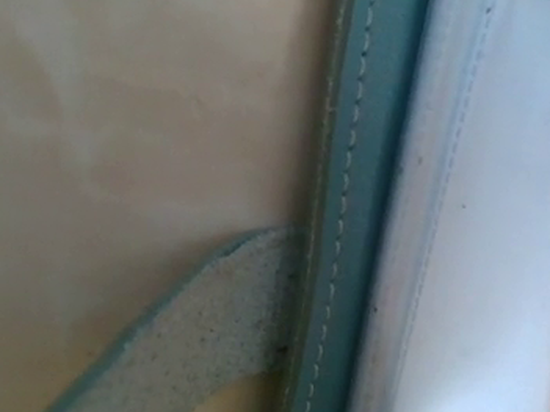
- Can you tell how far the spot at <101, 99> is from the camera in cm? Tell me briefly.
- Roughly 6.9 centimeters from the viewpoint.
- What's the extra depth of the spot at <491, 318> beyond the spot at <348, 108> in cm? Tell me briefly.
- Just about 2.3 centimeters.
- For this image, determine the depth of the spot at <483, 2>. I need it in cm. Tell me briefly.
- Estimated at 8.0 centimeters.
- What's the distance to the spot at <395, 55> from the camera position in cm? Tell me briefly.
- The depth is 7.8 centimeters.
- Depth estimate for the spot at <19, 49>, please. I need it in cm. Tell me briefly.
- Looks like 6.4 centimeters.
- For this image, determine the depth of the spot at <227, 116>. I need it in cm. Tell me briefly.
- Roughly 7.6 centimeters from the viewpoint.
